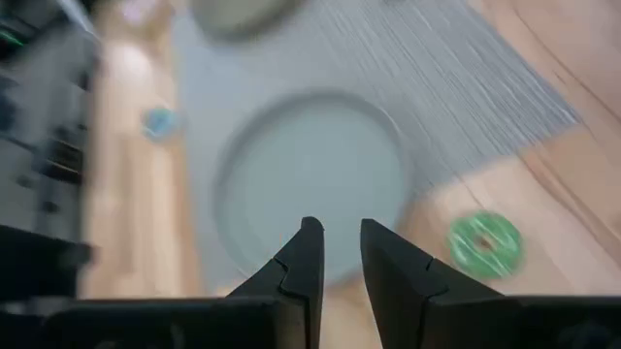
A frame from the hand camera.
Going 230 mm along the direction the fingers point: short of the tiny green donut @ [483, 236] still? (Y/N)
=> N
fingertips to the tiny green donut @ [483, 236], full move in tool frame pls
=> right 113 mm, down 63 mm, forward 100 mm
